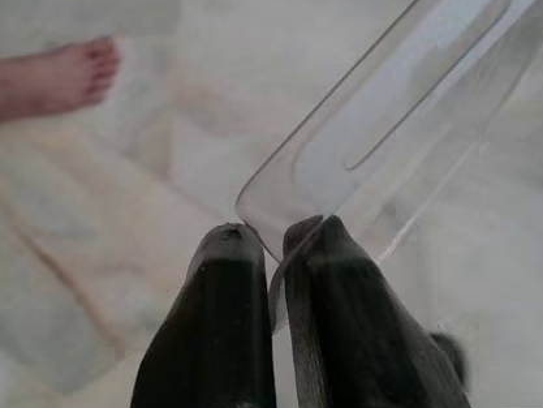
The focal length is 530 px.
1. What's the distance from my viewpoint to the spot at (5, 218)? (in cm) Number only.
79.6
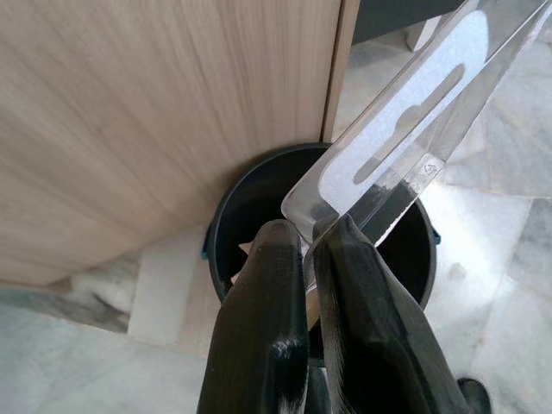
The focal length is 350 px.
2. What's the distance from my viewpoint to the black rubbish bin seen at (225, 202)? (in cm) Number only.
47.2
